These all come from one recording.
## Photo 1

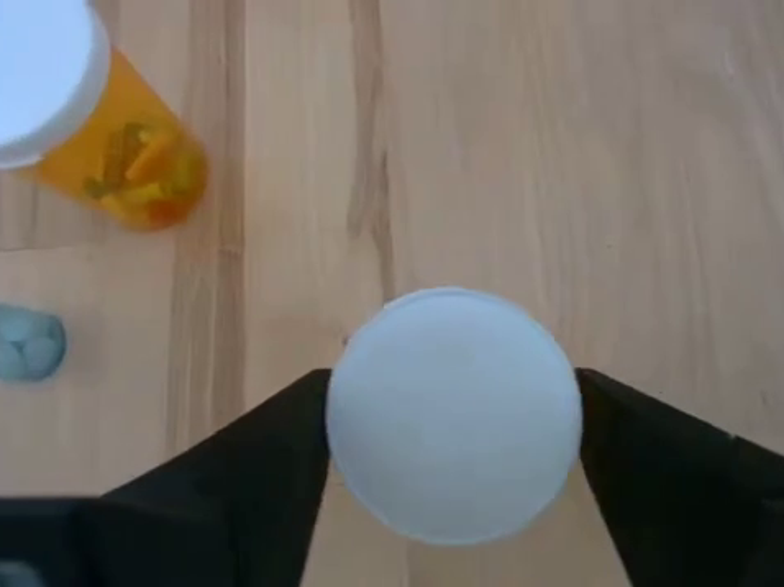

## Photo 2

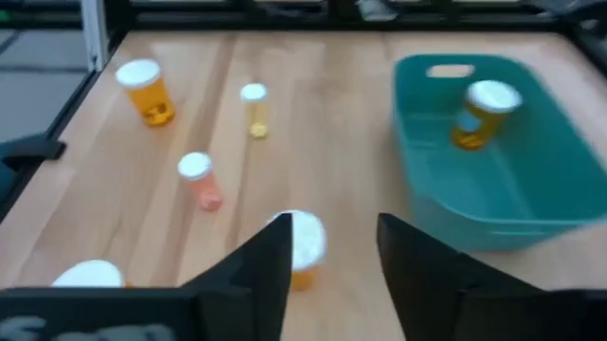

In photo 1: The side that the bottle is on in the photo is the left.
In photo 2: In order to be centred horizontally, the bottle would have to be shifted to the left.
